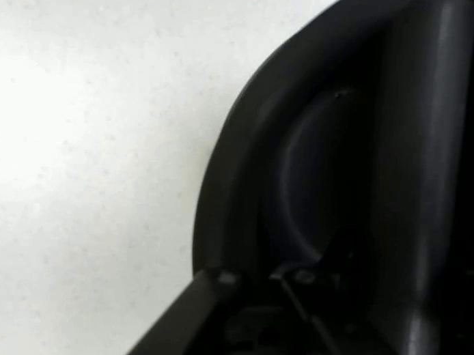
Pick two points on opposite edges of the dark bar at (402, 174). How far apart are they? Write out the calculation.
Physical size ≈ 2.1 cm
Endpoints: (373, 171), (455, 180)
Apparent size = √((455 - 373)² + (180 - 171)²) = 82 px
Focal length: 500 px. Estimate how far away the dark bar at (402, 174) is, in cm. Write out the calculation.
Depth = focal length · physical size / apparent size = 500 · 2.1 / 82 = 12.8 cm
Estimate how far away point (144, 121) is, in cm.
35.1
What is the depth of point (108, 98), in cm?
34.7
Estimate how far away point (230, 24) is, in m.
0.342
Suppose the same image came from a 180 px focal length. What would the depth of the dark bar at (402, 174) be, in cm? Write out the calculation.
Depth = focal length · physical size / apparent size = 180 · 2.1 / 82 = 4.6 cm
